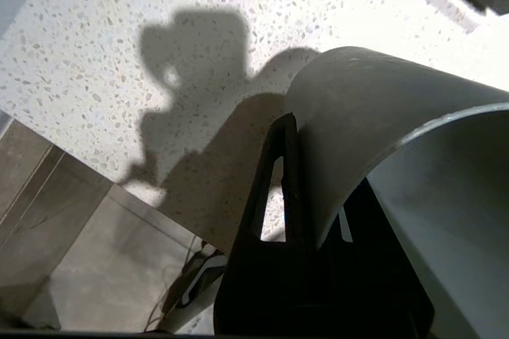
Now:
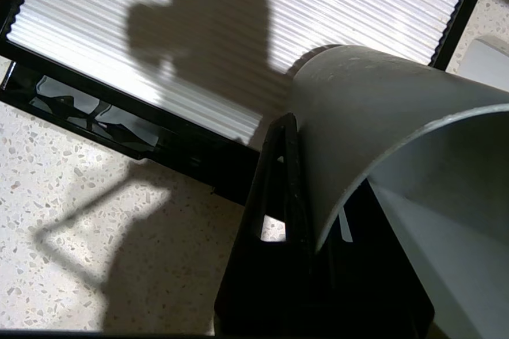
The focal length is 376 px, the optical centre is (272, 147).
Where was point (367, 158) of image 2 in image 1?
on the gripper
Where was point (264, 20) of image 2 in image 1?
out of view
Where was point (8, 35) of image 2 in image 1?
out of view
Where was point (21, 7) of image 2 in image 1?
out of view
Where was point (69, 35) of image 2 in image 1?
out of view
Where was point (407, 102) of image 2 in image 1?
on the gripper
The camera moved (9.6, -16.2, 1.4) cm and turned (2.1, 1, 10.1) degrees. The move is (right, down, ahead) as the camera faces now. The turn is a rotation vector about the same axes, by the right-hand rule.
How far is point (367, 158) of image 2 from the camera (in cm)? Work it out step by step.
Same point in image 1: it moves with the camera, so can't triangulate
Estimated depth ≈ 8.2 cm
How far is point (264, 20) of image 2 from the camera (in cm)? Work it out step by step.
Same point in image 1: out of view, so can't triangulate
Estimated depth ≈ 18.7 cm
